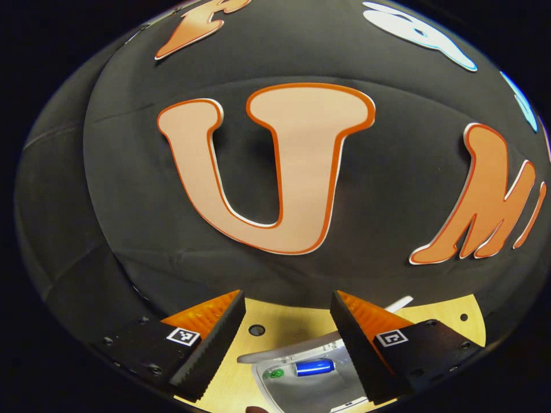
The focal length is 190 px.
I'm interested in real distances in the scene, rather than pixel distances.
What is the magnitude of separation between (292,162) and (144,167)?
12.54 inches

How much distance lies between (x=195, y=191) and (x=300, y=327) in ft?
2.02

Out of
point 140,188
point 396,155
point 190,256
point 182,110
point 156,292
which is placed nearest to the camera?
point 396,155

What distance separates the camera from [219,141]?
264 mm

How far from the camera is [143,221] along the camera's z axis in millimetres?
379

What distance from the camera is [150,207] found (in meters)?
0.36

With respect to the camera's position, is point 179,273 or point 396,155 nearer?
point 396,155

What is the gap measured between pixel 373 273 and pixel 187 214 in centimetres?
42.5

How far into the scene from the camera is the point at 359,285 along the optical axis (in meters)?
0.37

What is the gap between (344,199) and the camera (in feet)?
0.84

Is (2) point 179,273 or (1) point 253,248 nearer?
(1) point 253,248

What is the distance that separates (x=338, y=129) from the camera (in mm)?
191

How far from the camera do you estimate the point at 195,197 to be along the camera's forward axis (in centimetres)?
32.8

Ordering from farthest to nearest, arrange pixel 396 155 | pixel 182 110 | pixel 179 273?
pixel 179 273, pixel 182 110, pixel 396 155

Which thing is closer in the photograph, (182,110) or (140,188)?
(182,110)

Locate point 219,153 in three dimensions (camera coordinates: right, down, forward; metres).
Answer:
(-0.089, -0.096, 0.273)

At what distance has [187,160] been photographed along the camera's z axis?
0.29 meters

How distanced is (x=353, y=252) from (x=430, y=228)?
15.7cm

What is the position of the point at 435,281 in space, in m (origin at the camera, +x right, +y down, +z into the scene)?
(0.436, 0.230, 0.320)

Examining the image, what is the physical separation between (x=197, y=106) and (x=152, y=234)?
363 millimetres

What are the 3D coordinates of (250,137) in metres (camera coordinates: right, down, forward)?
(-0.038, -0.114, 0.252)

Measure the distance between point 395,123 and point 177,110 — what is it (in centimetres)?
34.2

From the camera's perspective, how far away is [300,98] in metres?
0.18
